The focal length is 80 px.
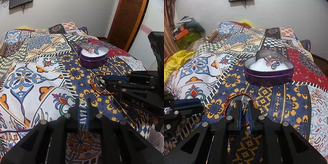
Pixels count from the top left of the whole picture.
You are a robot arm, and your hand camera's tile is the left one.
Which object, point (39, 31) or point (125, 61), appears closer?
point (125, 61)

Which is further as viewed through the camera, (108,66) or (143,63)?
(143,63)

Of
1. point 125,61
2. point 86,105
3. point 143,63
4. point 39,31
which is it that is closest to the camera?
point 86,105

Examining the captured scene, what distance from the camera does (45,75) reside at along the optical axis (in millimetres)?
171

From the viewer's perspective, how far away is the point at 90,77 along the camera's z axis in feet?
0.592

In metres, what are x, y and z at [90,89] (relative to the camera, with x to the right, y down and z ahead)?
(0.018, 0.016, 0.160)

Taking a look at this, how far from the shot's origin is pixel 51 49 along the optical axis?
0.246m

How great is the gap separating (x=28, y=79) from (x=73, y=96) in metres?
0.097

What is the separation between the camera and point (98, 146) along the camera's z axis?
72 millimetres

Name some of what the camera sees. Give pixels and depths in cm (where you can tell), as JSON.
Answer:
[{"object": "wooden door", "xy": [126, 21], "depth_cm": 114.6}, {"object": "purple heart-shaped tin", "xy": [93, 59], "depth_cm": 18.0}, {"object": "metal ring", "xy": [101, 83]}, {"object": "small silver ring", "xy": [83, 104]}]

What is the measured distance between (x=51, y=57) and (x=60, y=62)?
4.1cm

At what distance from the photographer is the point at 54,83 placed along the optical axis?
155 mm

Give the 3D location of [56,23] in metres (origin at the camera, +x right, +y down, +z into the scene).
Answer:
(-0.459, -1.040, 1.047)

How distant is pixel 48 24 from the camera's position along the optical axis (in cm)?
98.3

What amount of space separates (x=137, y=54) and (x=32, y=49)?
1.254 meters

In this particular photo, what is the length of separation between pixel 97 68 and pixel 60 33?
57.0 centimetres

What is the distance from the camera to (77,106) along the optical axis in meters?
0.101

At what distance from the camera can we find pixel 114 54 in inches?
10.14
